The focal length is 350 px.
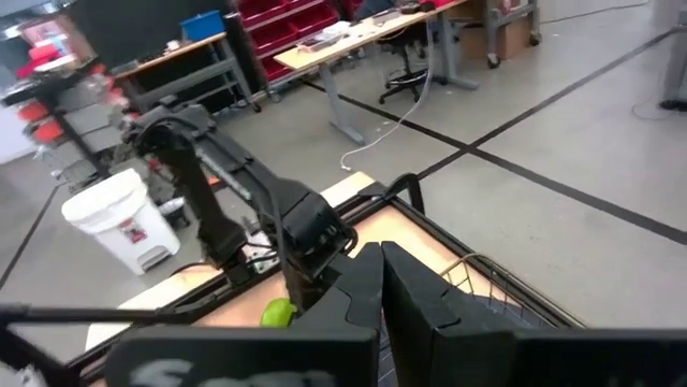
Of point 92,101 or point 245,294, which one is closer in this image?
point 245,294

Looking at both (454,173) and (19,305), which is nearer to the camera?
(19,305)

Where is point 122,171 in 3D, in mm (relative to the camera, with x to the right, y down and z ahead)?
(-1408, -152, 2188)

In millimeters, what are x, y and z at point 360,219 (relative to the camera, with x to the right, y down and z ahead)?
(35, 55, 781)

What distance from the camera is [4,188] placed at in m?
4.672

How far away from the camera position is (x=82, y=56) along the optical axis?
2.639 meters

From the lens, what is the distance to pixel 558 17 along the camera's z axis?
375.3cm

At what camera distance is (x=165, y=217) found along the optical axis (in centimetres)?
259.4

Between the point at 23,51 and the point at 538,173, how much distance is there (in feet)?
14.092

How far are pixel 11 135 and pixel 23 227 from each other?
6.303ft

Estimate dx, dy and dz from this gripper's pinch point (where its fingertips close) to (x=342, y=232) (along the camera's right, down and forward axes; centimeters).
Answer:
(-1.3, 2.7, 31.2)

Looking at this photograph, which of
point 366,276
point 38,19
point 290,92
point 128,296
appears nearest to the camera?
point 366,276

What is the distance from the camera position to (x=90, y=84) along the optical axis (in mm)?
2202

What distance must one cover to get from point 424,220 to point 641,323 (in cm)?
110.1

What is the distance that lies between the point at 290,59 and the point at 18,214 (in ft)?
11.867

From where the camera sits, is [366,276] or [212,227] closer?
[366,276]

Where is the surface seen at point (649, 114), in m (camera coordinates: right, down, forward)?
(1.843, -0.488, 2.076)

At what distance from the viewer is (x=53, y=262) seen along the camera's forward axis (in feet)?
8.970

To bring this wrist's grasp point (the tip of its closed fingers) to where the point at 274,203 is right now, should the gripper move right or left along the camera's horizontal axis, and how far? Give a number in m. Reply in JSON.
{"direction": "left", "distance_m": 0.088}

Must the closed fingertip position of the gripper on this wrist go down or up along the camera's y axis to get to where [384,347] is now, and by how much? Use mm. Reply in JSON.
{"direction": "down", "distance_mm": 216}

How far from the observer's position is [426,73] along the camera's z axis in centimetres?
320.7

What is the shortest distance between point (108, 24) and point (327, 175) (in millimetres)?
2936

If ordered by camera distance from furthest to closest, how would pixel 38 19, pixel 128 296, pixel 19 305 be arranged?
1. pixel 38 19
2. pixel 128 296
3. pixel 19 305

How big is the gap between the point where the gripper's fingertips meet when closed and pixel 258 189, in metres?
0.306

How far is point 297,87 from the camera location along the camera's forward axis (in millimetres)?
4562

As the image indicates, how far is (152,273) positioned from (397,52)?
2679mm

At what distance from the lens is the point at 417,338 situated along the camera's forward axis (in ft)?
0.224
